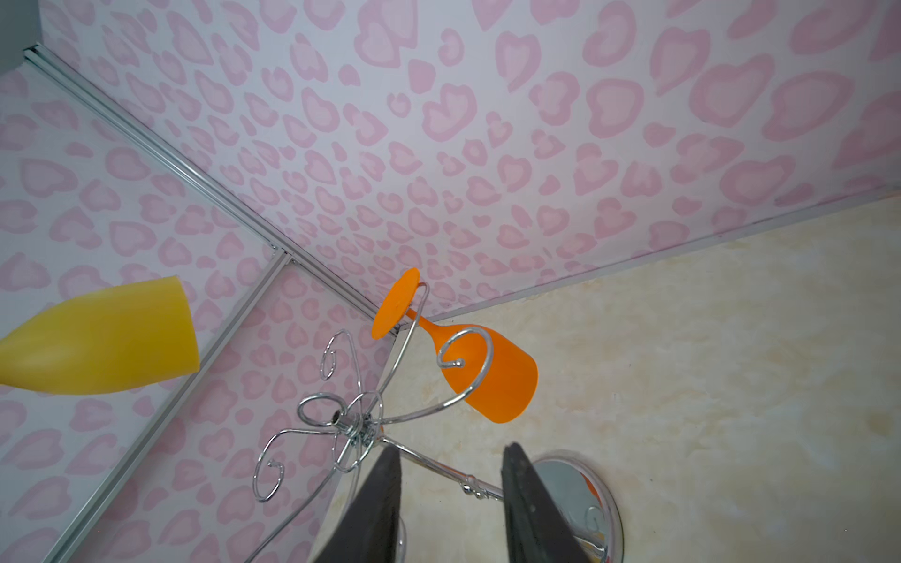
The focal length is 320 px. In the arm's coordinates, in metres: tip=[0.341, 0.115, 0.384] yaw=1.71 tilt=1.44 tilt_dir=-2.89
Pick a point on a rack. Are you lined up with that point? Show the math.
Rack: pixel (357, 421)
Spot straight below the gripper: below the picture
Gap right in the picture ≈ -0.131 m
Gap up in the picture ≈ 0.088 m
Picture right, in the arm's axes = (cos(yaw), sin(yaw)) = (cos(1.71), sin(1.71)) = (-0.139, 0.990)
Picture up, in the arm's axes = (-sin(yaw), cos(yaw)) = (-0.990, -0.139)
Move = gap right * picture right + gap up * picture up = -0.131 * (-0.139, 0.990) + 0.088 * (-0.990, -0.139) = (-0.069, -0.142) m
Target = tip + move = (0.341, 0.115) + (-0.069, -0.142) = (0.272, -0.027) m
Length of the move = sqrt((-0.069)^2 + (-0.142)^2) = 0.158 m
Lined up (within 0.02 m)? 0.158 >= 0.02, so no
